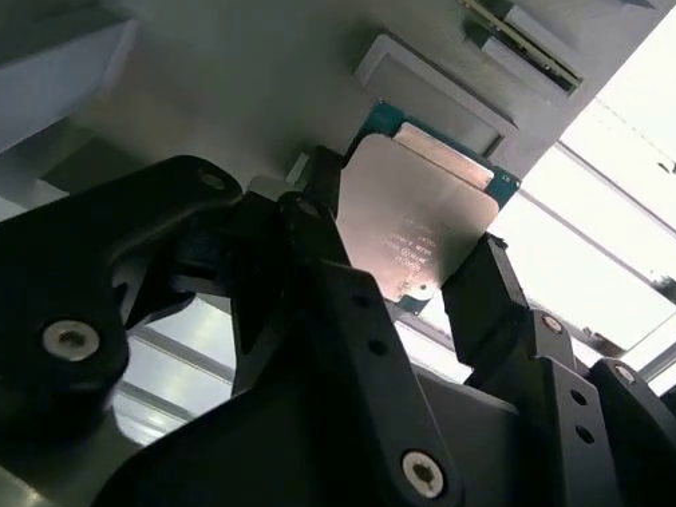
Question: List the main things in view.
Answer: black gripper, computer processor, grey fixture, slatted pale surface

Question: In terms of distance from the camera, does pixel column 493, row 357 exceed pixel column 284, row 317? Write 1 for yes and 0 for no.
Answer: 1

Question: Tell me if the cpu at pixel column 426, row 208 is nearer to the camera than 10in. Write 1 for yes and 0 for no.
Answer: 1

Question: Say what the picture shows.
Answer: A black robotic gripper's fingers are around a square computer processor with a metal lid, next to a grey fixture with a bright slatted surface behind.

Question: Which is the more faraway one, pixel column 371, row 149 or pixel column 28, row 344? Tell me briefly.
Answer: Looks like pixel column 371, row 149.

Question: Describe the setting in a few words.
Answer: a grey fixture above a bright, slatted surface

